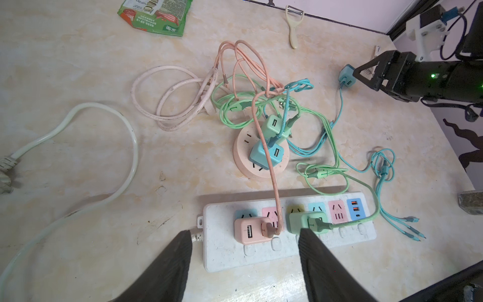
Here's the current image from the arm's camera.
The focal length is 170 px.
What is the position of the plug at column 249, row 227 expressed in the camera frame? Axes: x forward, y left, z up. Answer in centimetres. (20.3, -0.6, -9.4)
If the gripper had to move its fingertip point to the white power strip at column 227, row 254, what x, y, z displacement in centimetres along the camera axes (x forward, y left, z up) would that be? (13.2, 2.2, -8.8)
